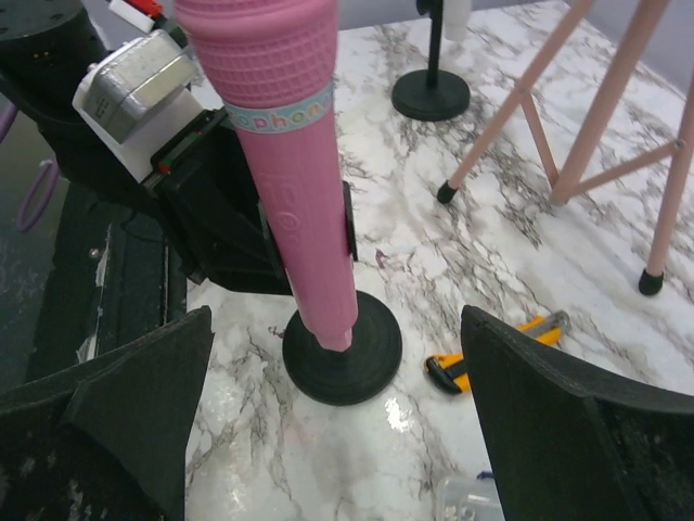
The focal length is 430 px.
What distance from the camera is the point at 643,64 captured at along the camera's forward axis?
0.663 meters

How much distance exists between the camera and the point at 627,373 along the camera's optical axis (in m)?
0.374

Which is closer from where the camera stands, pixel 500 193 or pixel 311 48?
pixel 311 48

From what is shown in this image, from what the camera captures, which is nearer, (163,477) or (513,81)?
(163,477)

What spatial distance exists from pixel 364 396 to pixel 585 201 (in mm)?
351

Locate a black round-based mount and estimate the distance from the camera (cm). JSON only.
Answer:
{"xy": [363, 371], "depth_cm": 37.0}

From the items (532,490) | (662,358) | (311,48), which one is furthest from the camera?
(662,358)

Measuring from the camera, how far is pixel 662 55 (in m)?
0.648

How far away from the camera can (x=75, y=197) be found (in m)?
0.538

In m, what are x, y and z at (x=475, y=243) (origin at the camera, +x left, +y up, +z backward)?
(-0.138, 0.022, -0.467)

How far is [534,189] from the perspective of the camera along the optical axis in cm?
51.2

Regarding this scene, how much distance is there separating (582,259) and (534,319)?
0.108 m

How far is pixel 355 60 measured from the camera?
0.707m

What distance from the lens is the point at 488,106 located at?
61.5 centimetres

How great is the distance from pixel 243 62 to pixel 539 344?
10.5cm

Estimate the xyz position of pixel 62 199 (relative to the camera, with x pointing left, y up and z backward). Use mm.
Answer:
(368, 82, -537)

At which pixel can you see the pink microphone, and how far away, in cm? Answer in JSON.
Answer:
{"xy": [293, 163], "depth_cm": 14.2}

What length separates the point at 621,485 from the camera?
0.062 meters

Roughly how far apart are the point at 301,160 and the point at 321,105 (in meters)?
0.020
